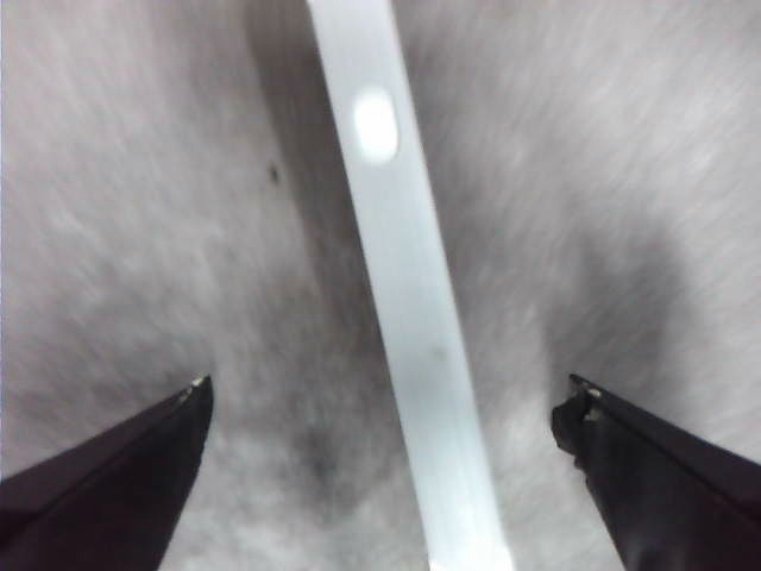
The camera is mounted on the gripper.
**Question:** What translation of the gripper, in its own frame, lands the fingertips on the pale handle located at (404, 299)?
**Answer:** right 3 millimeters / up 24 millimeters / forward 13 millimeters

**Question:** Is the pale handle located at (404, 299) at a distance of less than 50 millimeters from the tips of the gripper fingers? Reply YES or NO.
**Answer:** YES

